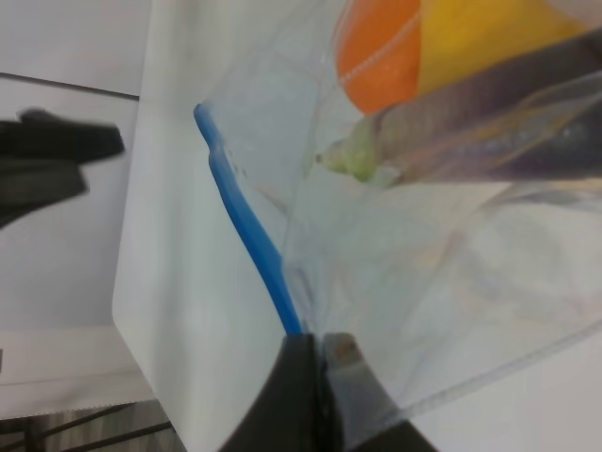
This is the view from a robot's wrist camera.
1. What's the 3D distance the surface at (146, 235) to the surface at (547, 436)? Answer in a sentence.
The direct distance between the surface at (146, 235) and the surface at (547, 436) works out to 610mm.
2. Kindly provide the distance between the surface at (211, 352) and the surface at (98, 236). Answer in a sentence.
The distance from the surface at (211, 352) to the surface at (98, 236) is 414mm.
3. Quick one: depth of the surface at (211, 352)? Answer in a sentence.
Seen from the camera, the surface at (211, 352) lies at a depth of 600mm.
4. How far apart are the surface at (132, 387) and the surface at (118, 297) in real space, point to point? Answer in a sentence.
A string stretched from the surface at (132, 387) to the surface at (118, 297) would measure 850mm.
5. Please determine whether the surface at (547, 436) is closer to the camera than the surface at (98, 236). Reply YES or NO.
YES
6. Does the camera see the surface at (35, 306) at a greater distance than the surface at (132, 387)? Reply YES or NO.
NO
7. Check whether the distance from the camera to the surface at (118, 297) is below 400mm. Reply YES or NO.
NO
8. Tell me the distance from the camera to the surface at (146, 235). Answer in a sentence.
The surface at (146, 235) has a depth from the camera of 785mm.
